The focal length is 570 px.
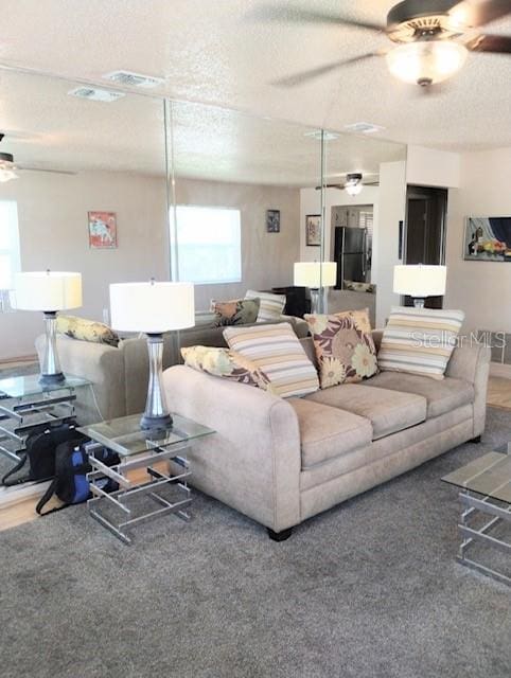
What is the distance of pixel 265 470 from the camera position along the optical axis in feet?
8.63

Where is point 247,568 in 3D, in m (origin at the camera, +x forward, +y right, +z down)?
(2.46, -0.03, 1.00)

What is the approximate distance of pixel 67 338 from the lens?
4.01m

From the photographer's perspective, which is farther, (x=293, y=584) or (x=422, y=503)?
(x=422, y=503)

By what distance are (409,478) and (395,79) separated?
2360 millimetres

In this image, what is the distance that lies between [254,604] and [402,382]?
200cm

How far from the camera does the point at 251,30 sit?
2539 millimetres

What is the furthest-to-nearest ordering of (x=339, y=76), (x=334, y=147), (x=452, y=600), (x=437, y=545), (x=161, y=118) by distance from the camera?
(x=334, y=147) > (x=161, y=118) > (x=339, y=76) > (x=437, y=545) > (x=452, y=600)

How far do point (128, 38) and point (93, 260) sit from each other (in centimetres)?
176

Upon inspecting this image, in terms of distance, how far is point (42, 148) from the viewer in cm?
389

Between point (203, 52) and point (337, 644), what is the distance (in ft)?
8.94

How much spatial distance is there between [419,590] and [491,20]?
2375mm

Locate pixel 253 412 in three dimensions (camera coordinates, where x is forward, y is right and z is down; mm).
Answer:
(2652, -7, 345)

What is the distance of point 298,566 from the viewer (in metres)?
2.47

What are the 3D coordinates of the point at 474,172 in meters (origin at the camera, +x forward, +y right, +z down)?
(6.11, 2.36, -1.80)

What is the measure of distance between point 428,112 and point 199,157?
1805 mm

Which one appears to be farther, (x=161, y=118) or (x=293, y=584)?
(x=161, y=118)

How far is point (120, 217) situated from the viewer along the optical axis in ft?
13.8

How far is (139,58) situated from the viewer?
296 centimetres

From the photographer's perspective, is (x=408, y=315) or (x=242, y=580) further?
(x=408, y=315)

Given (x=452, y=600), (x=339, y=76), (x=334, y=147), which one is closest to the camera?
(x=452, y=600)

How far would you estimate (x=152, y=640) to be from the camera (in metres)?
2.01

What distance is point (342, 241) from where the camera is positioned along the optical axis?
5.86 m
